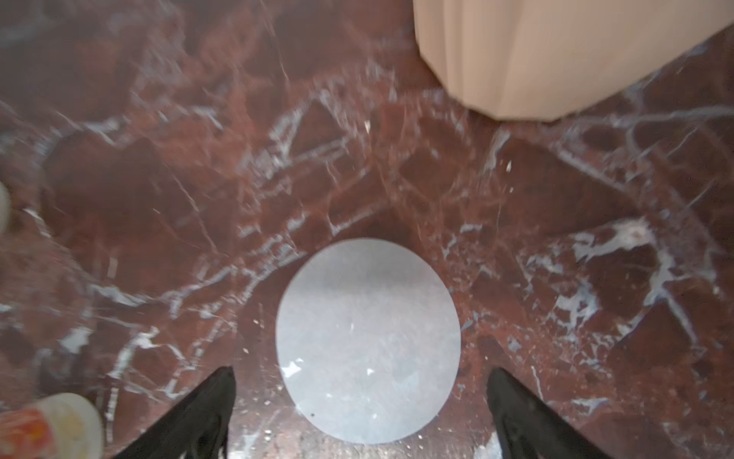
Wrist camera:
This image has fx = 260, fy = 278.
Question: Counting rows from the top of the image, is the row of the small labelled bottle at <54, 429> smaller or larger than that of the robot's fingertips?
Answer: The row number is larger for the small labelled bottle at <54, 429>.

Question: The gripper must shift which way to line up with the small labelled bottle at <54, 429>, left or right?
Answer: Hmm, left.

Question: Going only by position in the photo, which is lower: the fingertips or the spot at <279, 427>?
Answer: The spot at <279, 427> is lower in the photo.

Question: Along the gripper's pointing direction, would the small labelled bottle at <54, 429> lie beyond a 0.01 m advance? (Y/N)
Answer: Y.

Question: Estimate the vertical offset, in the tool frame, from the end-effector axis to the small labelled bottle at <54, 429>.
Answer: Move the gripper 0.081 m down.

